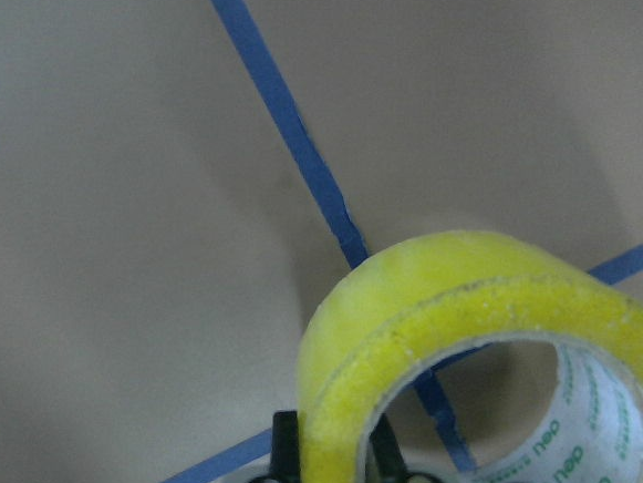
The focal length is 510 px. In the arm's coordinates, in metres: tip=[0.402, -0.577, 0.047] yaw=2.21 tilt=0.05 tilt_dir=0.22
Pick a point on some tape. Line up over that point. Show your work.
Tape: at (439, 296)
Where the gripper would land: (329, 445)
Error right in the picture ≈ 0.025 m
Error up in the picture ≈ 0.055 m
Picture right, in the arm's axes = (cos(yaw), sin(yaw)) = (cos(2.21), sin(2.21)) = (-0.597, 0.803)
Picture up, in the arm's axes = (-sin(yaw), cos(yaw)) = (-0.803, -0.597)
Move = error right · picture right + error up · picture up = 0.025 · (-0.597, 0.803) + 0.055 · (-0.803, -0.597) = (-0.059, -0.013) m
Target = tip + move = (0.402, -0.577) + (-0.059, -0.013) = (0.343, -0.590) m
Distance to move = √((-0.059)² + (-0.013)²) = 0.060 m
Lined up to begin with (within 0.02 m)? 0.060 ≥ 0.02, so no
